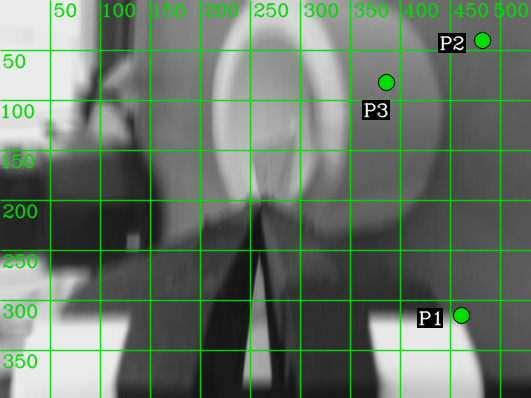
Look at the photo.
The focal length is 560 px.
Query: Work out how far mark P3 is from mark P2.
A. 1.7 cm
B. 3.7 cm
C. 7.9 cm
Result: B
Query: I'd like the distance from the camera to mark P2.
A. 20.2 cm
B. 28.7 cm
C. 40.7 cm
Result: A
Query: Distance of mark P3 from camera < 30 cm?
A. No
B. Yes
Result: B
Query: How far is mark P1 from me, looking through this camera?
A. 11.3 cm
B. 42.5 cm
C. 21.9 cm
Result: C
